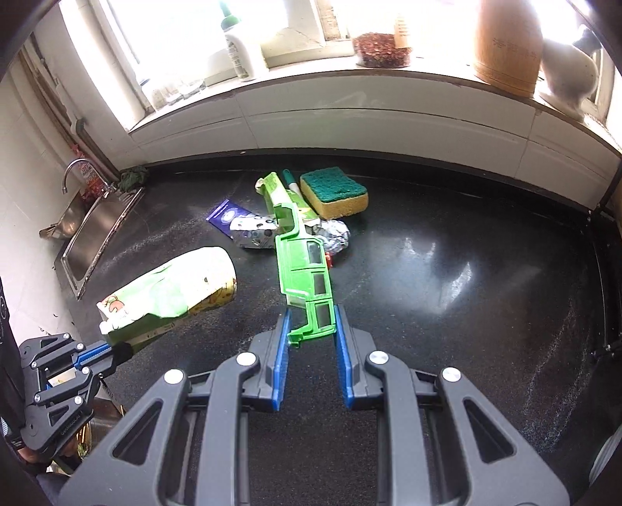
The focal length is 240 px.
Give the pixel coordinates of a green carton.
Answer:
[278, 195]

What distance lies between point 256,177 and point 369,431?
17.18 inches

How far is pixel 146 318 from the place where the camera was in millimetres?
144

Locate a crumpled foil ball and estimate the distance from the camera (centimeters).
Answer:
[332, 234], 28.0 centimeters

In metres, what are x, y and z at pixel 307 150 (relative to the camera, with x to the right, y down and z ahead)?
(-0.010, -0.174, 0.371)

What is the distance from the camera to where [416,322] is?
0.233m

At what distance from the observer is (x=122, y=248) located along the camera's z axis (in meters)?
0.444

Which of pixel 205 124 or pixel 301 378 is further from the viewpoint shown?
pixel 205 124

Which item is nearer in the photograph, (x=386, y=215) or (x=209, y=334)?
(x=209, y=334)

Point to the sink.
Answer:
[91, 234]

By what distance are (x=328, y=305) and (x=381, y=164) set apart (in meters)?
0.287

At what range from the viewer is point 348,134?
32.3cm

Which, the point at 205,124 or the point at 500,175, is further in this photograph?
the point at 205,124

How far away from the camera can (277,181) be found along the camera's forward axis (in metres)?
0.308

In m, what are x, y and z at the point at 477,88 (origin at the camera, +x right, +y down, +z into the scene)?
(0.194, -0.196, 0.176)

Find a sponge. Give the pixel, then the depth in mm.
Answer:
(334, 193), 295 mm

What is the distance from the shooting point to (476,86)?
0.176 m

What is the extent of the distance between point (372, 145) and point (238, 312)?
303 millimetres

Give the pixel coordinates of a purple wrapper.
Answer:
(228, 216)

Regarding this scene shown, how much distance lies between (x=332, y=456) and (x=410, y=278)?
0.217m

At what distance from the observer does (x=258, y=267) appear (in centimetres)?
31.8

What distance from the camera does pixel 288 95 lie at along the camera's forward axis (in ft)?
0.963
